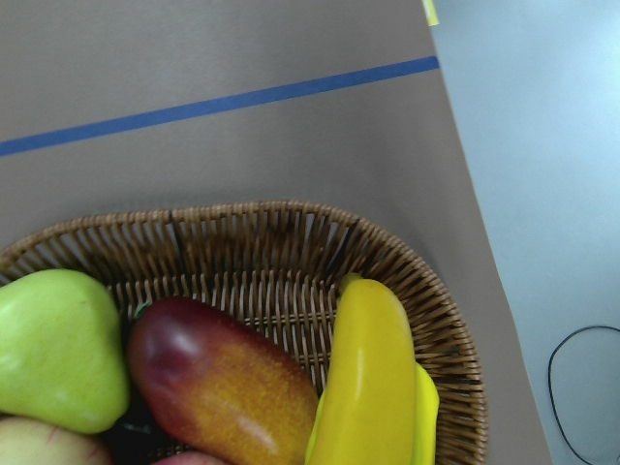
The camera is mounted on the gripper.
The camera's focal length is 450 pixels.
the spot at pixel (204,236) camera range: 0.260 metres.
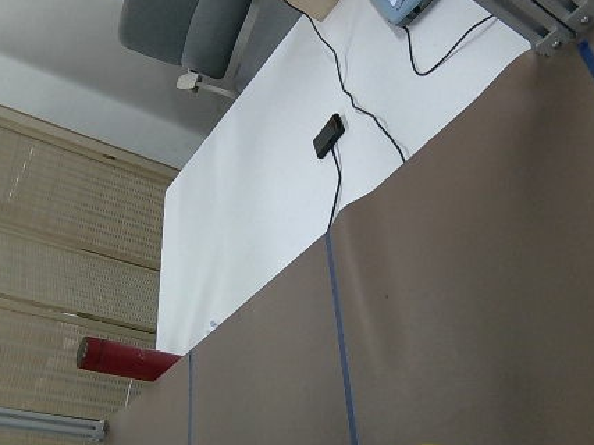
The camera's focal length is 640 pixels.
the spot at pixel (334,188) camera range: 1.085 metres.
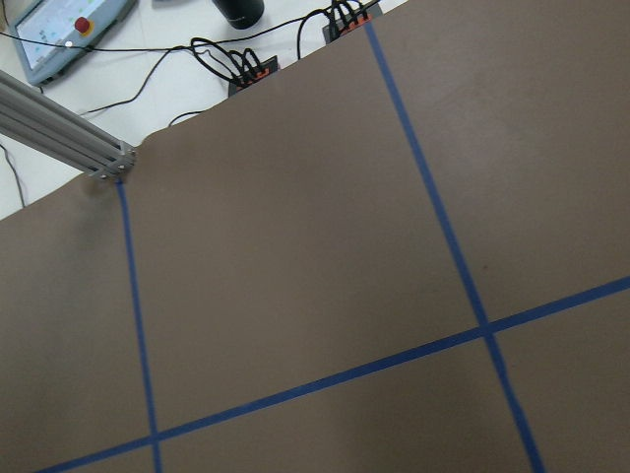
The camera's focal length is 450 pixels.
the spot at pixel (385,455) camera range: 0.441 metres.
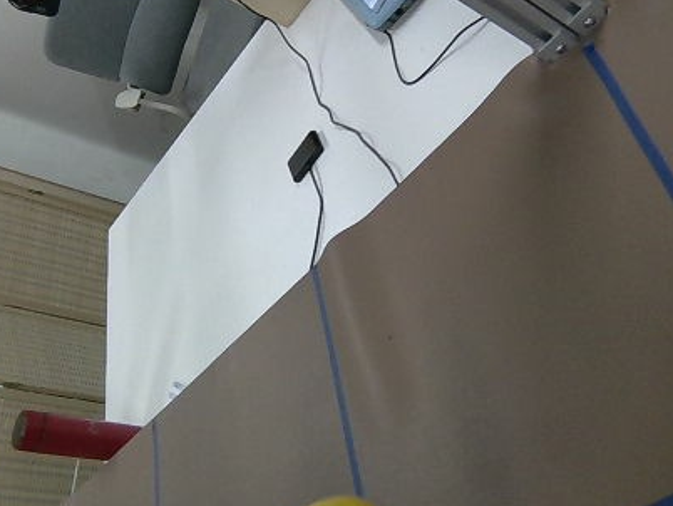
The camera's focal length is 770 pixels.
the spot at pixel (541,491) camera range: 0.597 metres.
